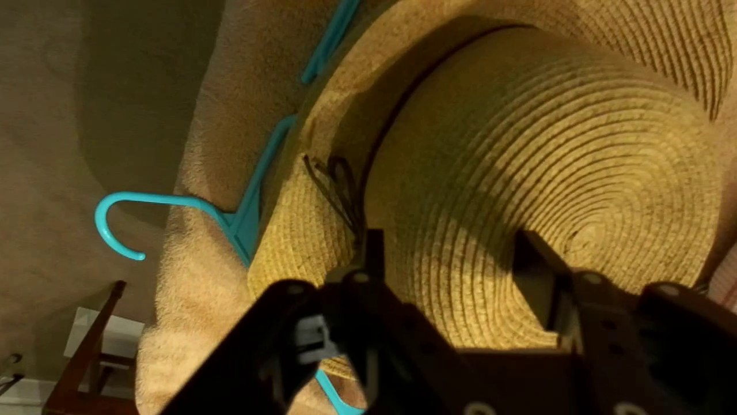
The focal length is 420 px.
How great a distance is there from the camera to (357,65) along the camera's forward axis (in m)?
0.19

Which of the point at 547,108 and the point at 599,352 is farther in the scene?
the point at 547,108

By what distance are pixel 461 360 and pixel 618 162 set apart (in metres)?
0.13

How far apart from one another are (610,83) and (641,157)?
35mm

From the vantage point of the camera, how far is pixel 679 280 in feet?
0.70

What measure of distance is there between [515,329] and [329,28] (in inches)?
7.12

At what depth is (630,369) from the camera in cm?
8.0

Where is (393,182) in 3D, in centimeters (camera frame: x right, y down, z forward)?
(1.1, -1.3, 19.9)

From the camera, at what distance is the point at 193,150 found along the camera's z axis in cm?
27.7

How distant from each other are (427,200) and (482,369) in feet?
0.32

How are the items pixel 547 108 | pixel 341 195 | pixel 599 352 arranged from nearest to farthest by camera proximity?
pixel 599 352 → pixel 547 108 → pixel 341 195

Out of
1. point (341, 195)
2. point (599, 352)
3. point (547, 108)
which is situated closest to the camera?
point (599, 352)

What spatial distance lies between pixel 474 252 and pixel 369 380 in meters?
0.09

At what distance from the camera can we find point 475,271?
176mm

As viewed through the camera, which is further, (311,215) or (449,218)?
(311,215)

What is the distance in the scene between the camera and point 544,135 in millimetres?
163

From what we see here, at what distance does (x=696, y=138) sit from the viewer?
179 mm

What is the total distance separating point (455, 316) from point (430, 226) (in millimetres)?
41

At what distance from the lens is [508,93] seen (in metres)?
0.17

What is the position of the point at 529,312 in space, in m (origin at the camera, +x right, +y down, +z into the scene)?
(0.071, 0.046, 0.188)

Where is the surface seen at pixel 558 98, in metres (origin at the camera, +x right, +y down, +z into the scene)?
(0.072, -0.043, 0.163)

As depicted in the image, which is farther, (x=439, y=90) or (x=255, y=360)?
(x=439, y=90)

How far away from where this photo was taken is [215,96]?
0.846ft
